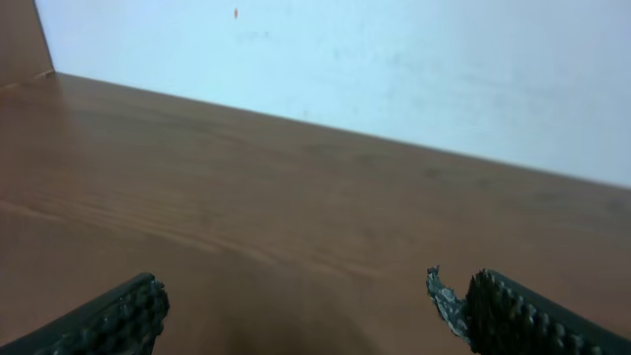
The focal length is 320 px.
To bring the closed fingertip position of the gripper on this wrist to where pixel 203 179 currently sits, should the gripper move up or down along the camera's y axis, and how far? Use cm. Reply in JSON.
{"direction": "up", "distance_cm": 3.1}

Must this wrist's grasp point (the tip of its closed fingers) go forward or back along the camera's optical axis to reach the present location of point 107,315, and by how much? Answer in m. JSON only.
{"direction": "back", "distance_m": 0.023}

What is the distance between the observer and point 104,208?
1.126 ft

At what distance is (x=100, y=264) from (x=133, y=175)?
14.1cm

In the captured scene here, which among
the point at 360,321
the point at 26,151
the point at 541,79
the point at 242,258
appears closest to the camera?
the point at 360,321

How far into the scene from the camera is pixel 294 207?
401 millimetres

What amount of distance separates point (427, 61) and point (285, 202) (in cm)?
34.6

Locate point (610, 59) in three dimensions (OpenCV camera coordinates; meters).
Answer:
(0.468, -0.189, 0.507)

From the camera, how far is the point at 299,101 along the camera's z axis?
59.7cm

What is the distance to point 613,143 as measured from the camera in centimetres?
58.1

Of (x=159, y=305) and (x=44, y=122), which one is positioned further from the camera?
(x=44, y=122)

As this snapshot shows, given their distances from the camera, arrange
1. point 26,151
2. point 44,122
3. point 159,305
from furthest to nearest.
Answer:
point 44,122 > point 26,151 > point 159,305

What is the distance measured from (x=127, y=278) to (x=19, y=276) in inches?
3.25

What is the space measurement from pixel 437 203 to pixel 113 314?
448mm

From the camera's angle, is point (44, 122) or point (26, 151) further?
point (44, 122)

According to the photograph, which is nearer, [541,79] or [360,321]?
[360,321]

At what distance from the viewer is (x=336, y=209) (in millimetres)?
412

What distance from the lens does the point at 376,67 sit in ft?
1.808

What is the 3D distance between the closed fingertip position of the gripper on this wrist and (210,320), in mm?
207

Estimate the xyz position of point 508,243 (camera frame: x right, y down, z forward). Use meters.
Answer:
(0.249, 0.085, 0.416)

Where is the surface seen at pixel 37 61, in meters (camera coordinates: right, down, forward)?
(-0.508, -0.211, 0.575)

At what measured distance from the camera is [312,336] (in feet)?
0.874

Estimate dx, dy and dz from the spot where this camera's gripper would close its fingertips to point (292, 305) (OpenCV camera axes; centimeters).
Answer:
(-2.2, 8.1, 19.2)

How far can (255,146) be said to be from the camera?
0.506 meters

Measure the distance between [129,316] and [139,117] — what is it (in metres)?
0.515

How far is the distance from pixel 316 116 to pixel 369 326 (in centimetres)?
41.4

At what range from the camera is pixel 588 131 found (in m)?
0.575
